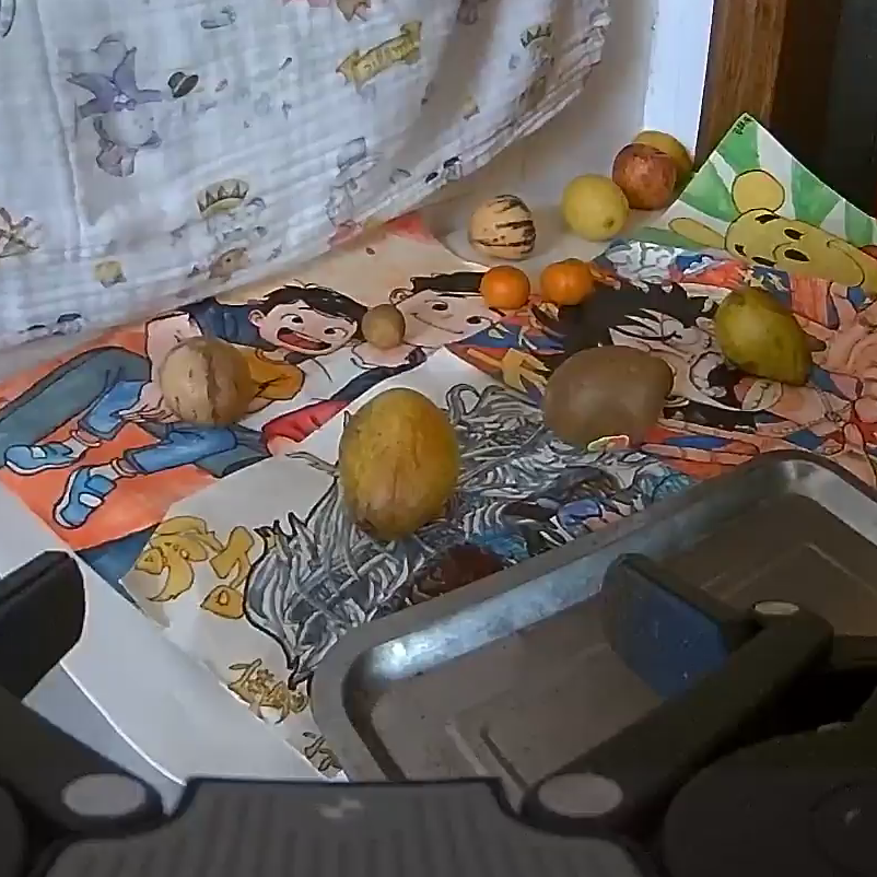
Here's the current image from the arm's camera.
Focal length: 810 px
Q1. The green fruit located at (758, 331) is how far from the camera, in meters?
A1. I'd say 0.461 meters.

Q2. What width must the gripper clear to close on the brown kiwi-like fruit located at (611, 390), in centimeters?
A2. Somewhere near 4.6 centimeters.

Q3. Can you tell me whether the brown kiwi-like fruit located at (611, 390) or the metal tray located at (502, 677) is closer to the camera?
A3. The metal tray is closest.

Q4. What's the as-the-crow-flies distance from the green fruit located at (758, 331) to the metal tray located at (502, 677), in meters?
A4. My estimate is 0.298 meters.

